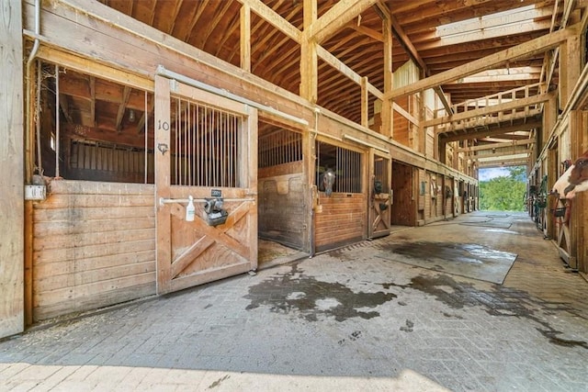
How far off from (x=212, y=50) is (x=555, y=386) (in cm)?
714

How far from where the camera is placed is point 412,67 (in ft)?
29.2

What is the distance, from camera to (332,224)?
4910 millimetres

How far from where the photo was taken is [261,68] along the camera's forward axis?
6.43m

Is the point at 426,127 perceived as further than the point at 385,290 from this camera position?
Yes

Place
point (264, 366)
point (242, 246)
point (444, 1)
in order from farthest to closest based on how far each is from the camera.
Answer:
1. point (444, 1)
2. point (242, 246)
3. point (264, 366)

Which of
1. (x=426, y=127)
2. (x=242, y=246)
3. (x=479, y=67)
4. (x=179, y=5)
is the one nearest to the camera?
(x=242, y=246)

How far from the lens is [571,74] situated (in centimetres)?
458

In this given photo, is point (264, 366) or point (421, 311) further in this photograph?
point (421, 311)

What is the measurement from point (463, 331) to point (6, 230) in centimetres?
385

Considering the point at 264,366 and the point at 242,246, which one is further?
the point at 242,246

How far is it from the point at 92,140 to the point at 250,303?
7194 millimetres

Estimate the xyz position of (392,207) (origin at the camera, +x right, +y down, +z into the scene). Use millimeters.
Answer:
(4263, 476, 9344)

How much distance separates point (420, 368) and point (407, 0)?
29.4 ft

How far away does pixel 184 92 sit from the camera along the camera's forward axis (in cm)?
268

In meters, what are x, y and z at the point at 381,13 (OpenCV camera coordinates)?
(2.68, -5.59, 6.61)

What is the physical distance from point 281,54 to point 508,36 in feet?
26.9

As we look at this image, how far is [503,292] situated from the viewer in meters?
2.62

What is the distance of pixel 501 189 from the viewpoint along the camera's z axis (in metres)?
24.9

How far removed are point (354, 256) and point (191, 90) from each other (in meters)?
3.87

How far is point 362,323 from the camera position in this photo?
1.97 m

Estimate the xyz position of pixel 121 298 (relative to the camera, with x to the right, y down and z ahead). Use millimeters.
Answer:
(-1815, 1084, 2281)

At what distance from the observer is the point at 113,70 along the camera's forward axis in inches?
90.0
